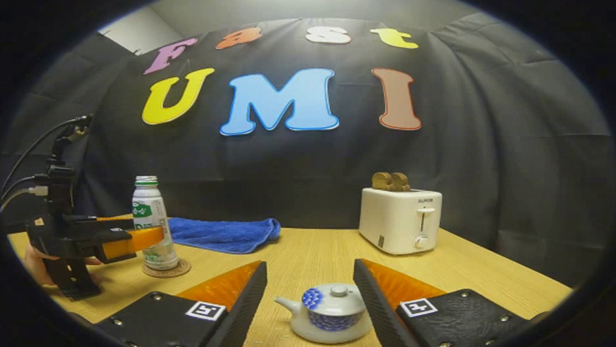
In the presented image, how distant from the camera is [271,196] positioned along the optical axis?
0.592m

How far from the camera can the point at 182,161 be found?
603 mm

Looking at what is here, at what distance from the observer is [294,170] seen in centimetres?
58.7

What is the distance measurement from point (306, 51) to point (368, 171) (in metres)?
0.562

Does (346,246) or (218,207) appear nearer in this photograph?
(346,246)

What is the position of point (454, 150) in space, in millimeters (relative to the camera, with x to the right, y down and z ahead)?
(469, -91, 542)

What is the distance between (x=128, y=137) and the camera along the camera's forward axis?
605 millimetres

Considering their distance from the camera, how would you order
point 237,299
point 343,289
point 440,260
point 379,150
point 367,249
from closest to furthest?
point 237,299 < point 343,289 < point 440,260 < point 367,249 < point 379,150

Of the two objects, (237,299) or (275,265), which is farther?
(275,265)

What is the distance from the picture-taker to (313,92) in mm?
606

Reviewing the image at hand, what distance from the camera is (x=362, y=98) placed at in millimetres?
600

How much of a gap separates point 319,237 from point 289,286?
0.848ft

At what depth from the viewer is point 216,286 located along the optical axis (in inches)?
3.60

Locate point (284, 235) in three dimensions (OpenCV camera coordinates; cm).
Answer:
(-6.2, 18.6, 53.0)

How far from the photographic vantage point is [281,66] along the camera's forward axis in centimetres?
64.6

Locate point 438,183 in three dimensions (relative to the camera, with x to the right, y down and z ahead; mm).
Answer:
(413, 28, 565)

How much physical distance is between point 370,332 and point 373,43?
99.1 centimetres

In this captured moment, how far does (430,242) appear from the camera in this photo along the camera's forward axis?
0.344 metres

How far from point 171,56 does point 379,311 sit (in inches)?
47.25

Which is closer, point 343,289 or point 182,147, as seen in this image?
point 343,289

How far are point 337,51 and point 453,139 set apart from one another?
546 millimetres

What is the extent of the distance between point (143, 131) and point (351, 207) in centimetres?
83.8

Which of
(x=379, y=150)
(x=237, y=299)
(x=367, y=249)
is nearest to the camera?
(x=237, y=299)
